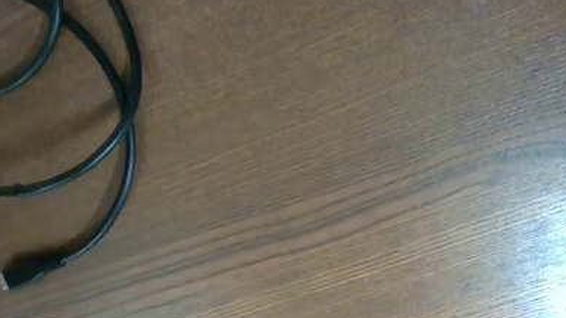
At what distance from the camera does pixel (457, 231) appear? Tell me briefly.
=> Approximately 263 mm.
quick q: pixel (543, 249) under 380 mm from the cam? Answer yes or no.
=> yes
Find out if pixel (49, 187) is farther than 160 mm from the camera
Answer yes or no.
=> yes
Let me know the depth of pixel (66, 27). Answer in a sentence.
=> Pixel (66, 27) sits about 259 mm away.
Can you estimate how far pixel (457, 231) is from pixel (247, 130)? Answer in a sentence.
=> I'd say 130 mm.
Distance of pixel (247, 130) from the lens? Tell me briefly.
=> 262 mm.
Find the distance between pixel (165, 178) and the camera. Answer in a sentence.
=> That's 274 mm.
